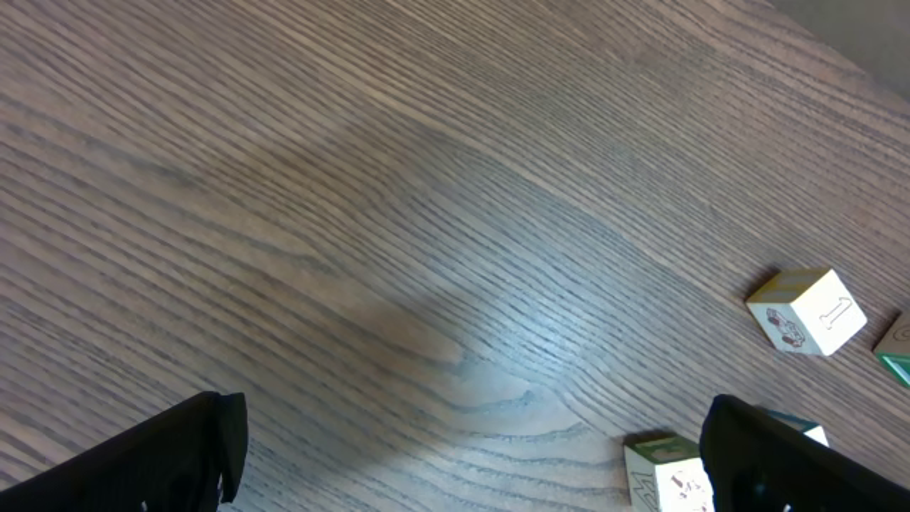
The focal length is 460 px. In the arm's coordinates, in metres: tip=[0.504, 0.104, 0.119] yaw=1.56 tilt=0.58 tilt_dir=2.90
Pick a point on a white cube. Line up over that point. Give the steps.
White cube: at (804, 306)
Where the gripper would land: (415, 357)
Offset right in the picture ≈ 0.177 m
Offset up in the picture ≈ 0.025 m
Picture right, in the arm's axes = (cos(yaw), sin(yaw)) = (cos(1.56), sin(1.56)) = (0.011, 1.000)
Picture up, in the arm's axes = (-sin(yaw), cos(yaw)) = (-1.000, 0.011)
Move = offset right * picture right + offset up * picture up = 0.177 * (0.011, 1.000) + 0.025 * (-1.000, 0.011) = (-0.023, 0.177) m
Goal = tip + move = (0.504, 0.104) + (-0.023, 0.177) = (0.481, 0.281) m
Distance to move = sqrt((-0.023)^2 + 0.177^2) = 0.178 m
Already lined up (within 0.02 m)? 0.178 >= 0.02, so no
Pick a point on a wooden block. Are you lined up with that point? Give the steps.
Wooden block: at (889, 350)
Where the gripper would land: (415, 357)
Offset right in the picture ≈ 0.248 m
Offset up in the picture ≈ 0.003 m
Picture right, in the arm's axes = (cos(yaw), sin(yaw)) = (cos(1.56), sin(1.56)) = (0.011, 1.000)
Picture up, in the arm's axes = (-sin(yaw), cos(yaw)) = (-1.000, 0.011)
Move = offset right * picture right + offset up * picture up = 0.248 * (0.011, 1.000) + 0.003 * (-1.000, 0.011) = (0.000, 0.248) m
Goal = tip + move = (0.504, 0.104) + (0.000, 0.248) = (0.504, 0.352) m
Distance to move = sqrt(0.000^2 + 0.248^2) = 0.248 m
Lined up (within 0.02 m)? 0.248 >= 0.02, so no
